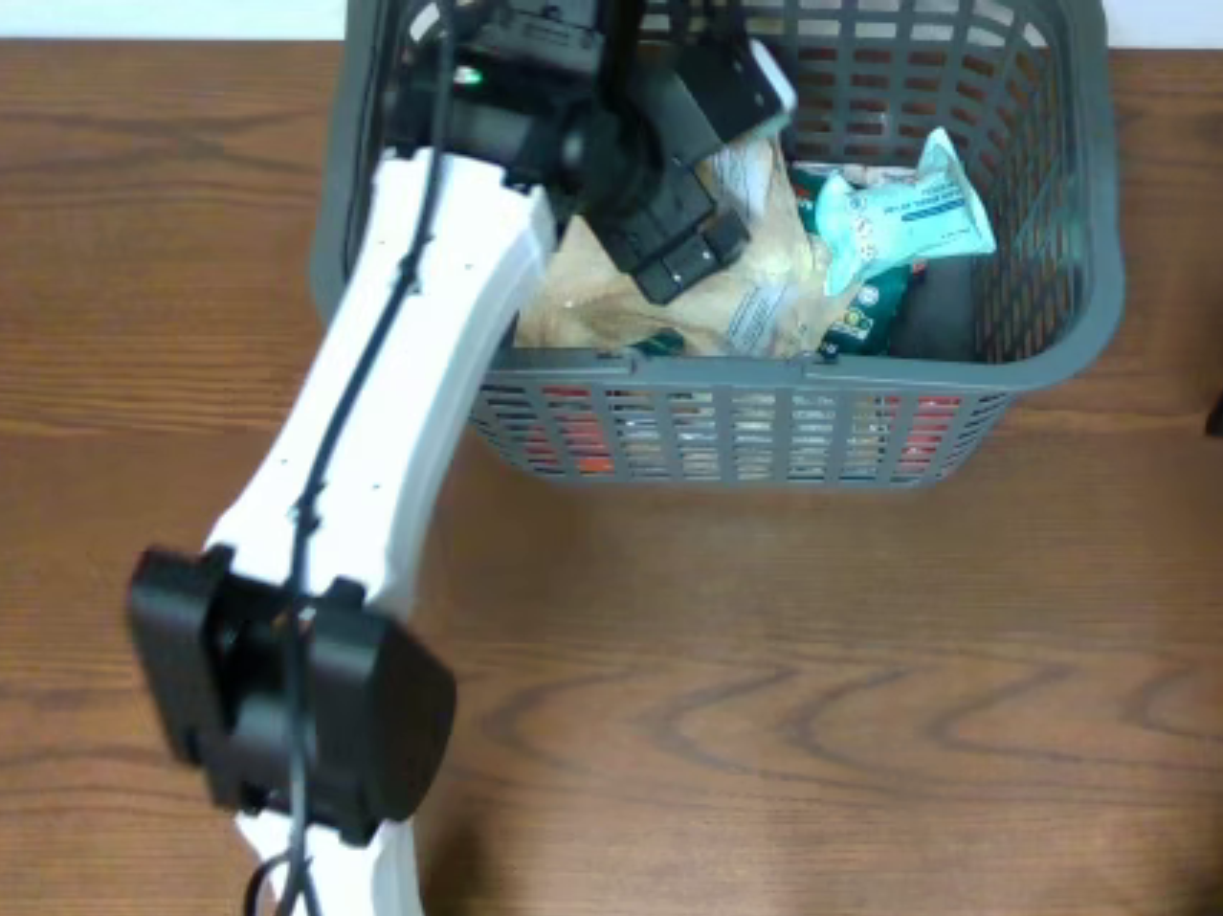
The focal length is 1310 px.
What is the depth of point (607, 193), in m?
0.637
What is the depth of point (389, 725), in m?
0.474
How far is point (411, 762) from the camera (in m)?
0.512
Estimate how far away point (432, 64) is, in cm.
51.9
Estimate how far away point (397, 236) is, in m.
0.495
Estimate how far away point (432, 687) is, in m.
0.513
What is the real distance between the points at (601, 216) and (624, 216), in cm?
1.3
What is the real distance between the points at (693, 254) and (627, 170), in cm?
7.9
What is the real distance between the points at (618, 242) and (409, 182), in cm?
20.5
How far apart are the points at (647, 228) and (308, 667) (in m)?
0.336
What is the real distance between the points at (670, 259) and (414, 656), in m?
0.309
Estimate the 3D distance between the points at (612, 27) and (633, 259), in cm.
13.9
